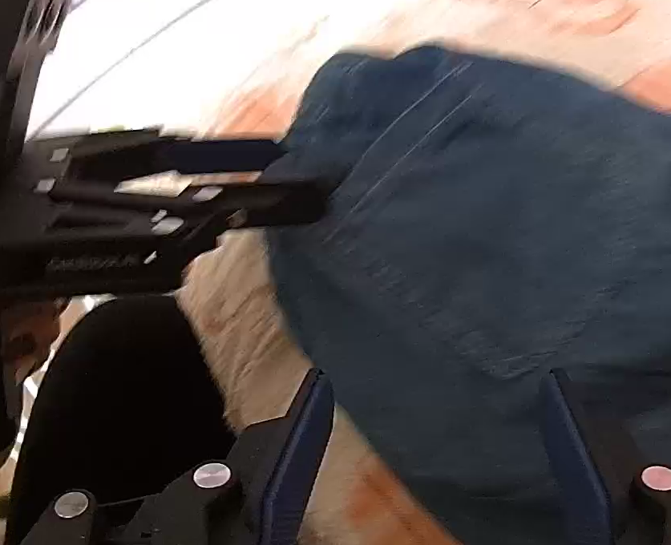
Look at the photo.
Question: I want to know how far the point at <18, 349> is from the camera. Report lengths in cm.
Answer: 17.3 cm.

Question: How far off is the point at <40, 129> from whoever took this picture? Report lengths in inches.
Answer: 40.8 in.

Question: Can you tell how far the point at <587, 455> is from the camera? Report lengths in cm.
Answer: 7.5 cm.

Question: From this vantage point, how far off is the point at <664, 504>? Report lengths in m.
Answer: 0.058 m.

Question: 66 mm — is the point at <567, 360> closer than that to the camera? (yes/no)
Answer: No.

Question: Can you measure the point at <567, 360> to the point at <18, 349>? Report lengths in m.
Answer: 0.209 m.

